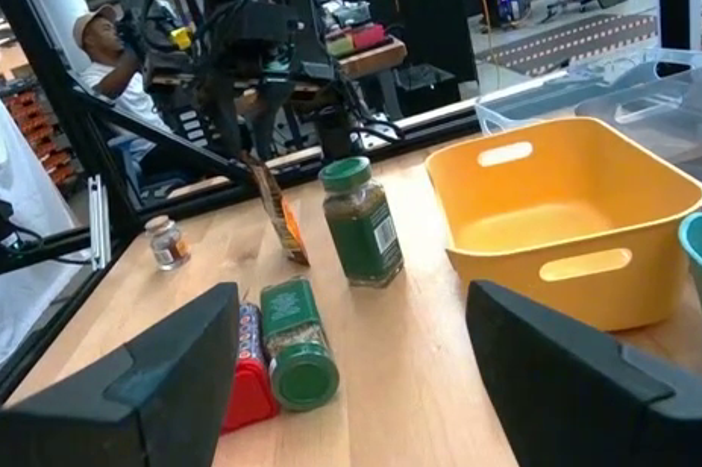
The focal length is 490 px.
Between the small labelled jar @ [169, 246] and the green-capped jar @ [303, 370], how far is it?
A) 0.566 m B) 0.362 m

B)

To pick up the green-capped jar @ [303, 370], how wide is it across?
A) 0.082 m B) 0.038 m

B)

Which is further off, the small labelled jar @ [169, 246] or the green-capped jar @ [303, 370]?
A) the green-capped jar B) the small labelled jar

B)

